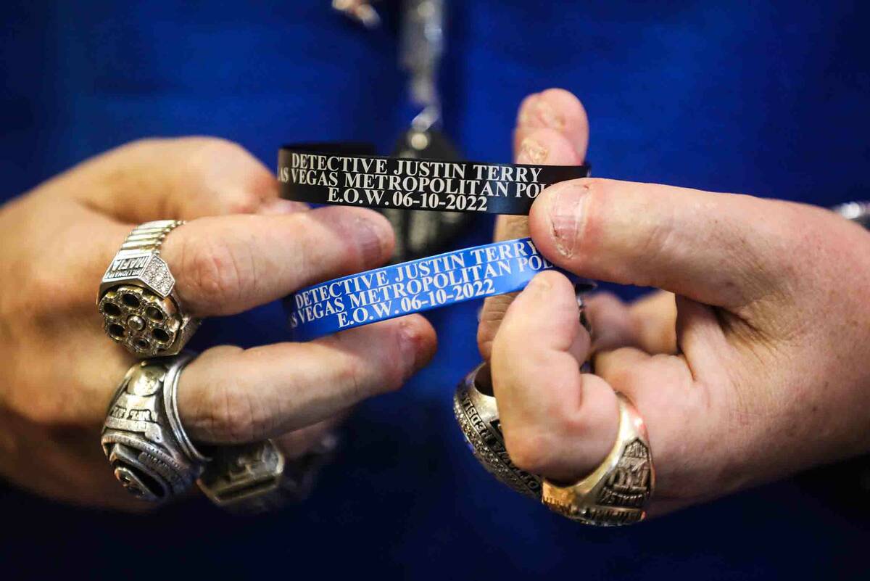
The direct distance between the diamond-studded ring near 143,297 and the blue silicone bracelet near 416,288 works out to seven centimetres.
The camera's distance to the rubber wristband near 410,180 comes out to twenty-two centimetres.
The rubber wristband near 410,180 and the gold ring near 610,479 are nine centimetres apart.
The blue silicone bracelet near 416,288 lies at roughly twenty-one centimetres from the camera.
Along the camera's viewing axis, the gold ring near 610,479 is twenty centimetres out.
The straight-line distance between point 135,296 and point 670,437 is fourteen centimetres.
